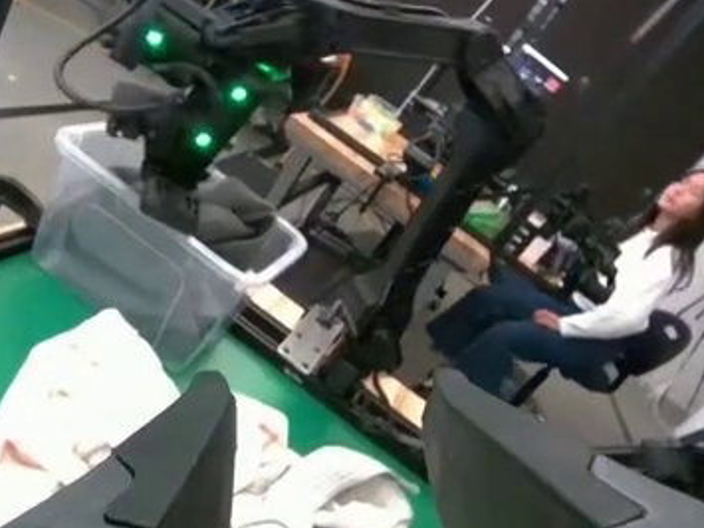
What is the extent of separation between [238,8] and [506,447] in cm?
54.6

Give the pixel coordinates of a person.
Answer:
[619, 308]

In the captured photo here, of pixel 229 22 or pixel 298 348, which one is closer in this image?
pixel 229 22

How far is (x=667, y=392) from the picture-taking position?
5.013m

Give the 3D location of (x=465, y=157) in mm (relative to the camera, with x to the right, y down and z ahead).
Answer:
(112, -107, 682)

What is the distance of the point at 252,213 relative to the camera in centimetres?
74.0

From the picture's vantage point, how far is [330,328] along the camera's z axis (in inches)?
33.54

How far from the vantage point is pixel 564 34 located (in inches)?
160.53

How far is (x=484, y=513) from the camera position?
8.2 cm

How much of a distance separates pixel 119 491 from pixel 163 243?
57.6 cm

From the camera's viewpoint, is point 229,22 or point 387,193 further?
point 387,193

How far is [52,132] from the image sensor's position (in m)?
2.976

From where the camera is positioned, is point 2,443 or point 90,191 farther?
point 90,191

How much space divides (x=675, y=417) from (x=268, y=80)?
5.155 meters

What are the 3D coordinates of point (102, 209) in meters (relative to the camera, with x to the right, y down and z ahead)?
(-0.251, -0.055, 0.620)

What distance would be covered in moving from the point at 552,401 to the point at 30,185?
3.034 metres

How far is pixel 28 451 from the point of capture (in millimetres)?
407

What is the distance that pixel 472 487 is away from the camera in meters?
0.085
